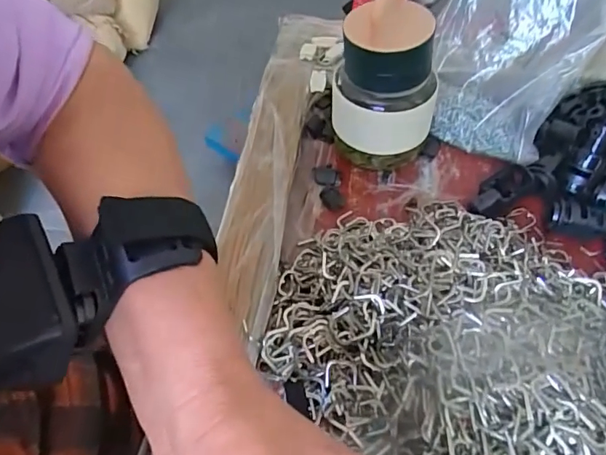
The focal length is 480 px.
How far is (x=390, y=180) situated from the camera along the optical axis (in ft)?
1.229

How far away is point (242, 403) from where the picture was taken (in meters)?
0.159

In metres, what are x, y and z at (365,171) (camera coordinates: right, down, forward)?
(0.051, -0.045, 0.381)

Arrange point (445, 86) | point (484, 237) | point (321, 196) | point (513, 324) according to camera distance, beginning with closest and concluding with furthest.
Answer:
1. point (513, 324)
2. point (484, 237)
3. point (321, 196)
4. point (445, 86)

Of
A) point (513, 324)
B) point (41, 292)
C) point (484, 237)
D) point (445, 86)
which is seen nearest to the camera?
point (41, 292)

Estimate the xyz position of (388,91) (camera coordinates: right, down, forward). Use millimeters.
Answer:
(58, -93, 320)

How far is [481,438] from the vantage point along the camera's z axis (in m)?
0.225

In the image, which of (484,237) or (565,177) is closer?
(484,237)

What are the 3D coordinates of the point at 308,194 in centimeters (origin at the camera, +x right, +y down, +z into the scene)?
(0.5, -2.6, 36.4)

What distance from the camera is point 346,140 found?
357mm

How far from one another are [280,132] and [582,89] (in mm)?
262

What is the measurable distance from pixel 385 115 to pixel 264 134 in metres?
0.107

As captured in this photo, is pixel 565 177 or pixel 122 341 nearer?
pixel 122 341

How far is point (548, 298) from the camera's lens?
273 mm

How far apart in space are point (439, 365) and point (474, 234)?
98mm

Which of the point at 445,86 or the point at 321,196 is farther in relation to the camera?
the point at 445,86

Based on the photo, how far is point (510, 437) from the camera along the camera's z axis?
0.724 feet

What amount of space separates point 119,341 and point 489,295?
19.0 centimetres

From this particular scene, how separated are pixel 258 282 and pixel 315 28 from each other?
291 millimetres

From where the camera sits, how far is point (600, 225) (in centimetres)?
32.3

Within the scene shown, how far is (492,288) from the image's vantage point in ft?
0.869

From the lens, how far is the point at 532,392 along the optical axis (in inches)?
9.08
